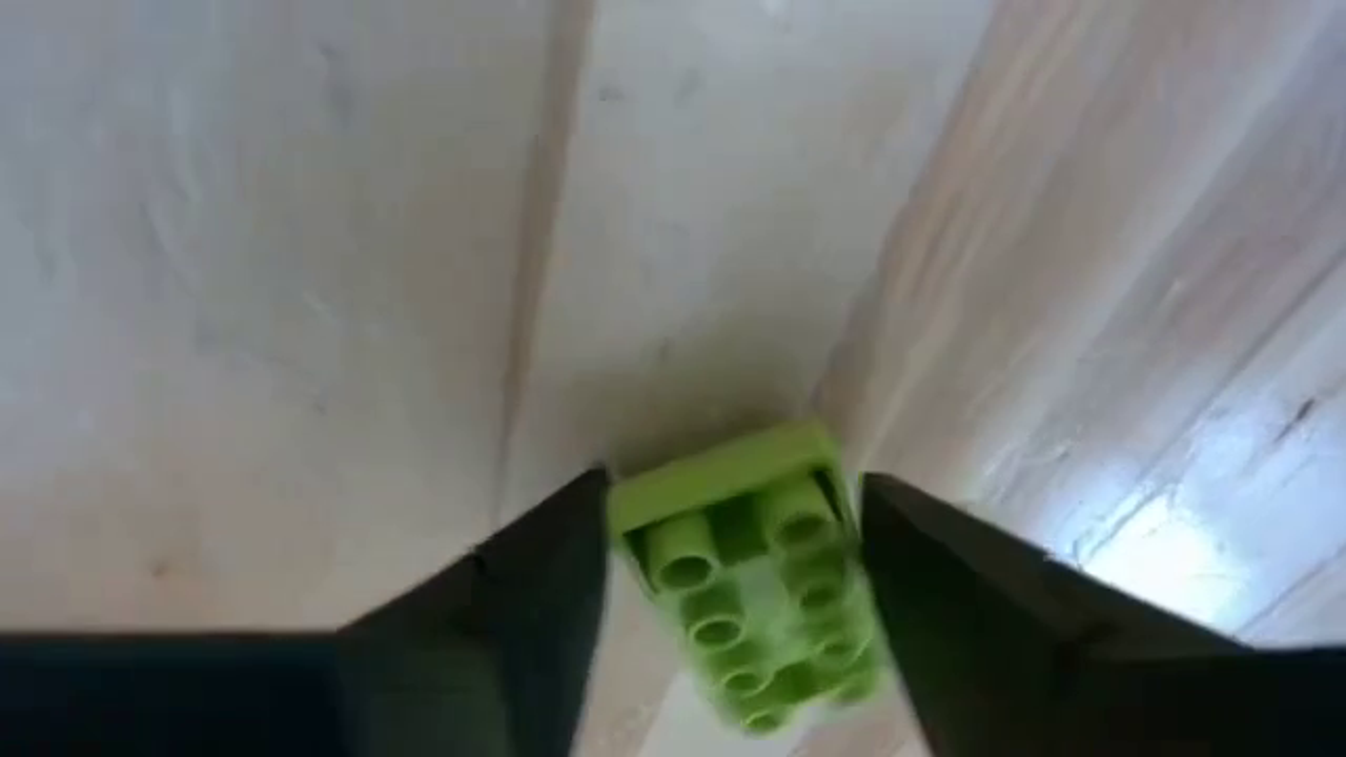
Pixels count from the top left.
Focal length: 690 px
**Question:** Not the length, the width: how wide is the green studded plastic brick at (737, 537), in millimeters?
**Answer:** 29 mm

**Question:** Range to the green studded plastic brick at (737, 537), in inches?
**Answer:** 3.7 in

